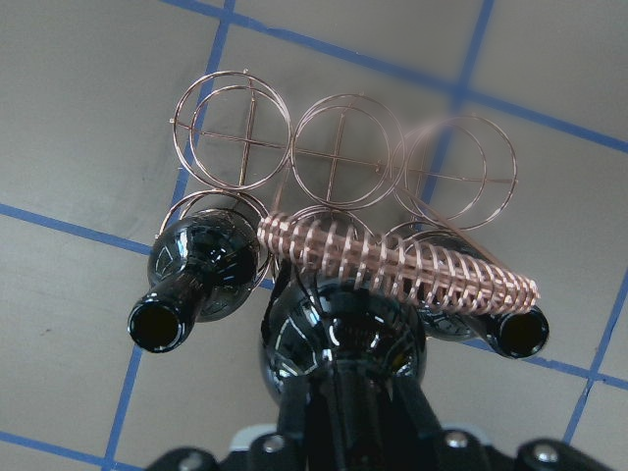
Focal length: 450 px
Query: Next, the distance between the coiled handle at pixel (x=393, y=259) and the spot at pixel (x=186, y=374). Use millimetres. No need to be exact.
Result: 399mm
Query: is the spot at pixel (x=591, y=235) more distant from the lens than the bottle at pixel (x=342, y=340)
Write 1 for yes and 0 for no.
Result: 1
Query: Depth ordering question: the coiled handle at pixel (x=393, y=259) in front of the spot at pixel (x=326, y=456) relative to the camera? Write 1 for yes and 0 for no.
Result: 0
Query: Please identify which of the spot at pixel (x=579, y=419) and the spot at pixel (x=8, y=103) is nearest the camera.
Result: the spot at pixel (x=8, y=103)
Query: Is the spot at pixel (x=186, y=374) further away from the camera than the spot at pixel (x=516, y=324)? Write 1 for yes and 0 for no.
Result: 1
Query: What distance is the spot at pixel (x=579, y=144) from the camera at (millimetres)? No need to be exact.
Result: 457mm
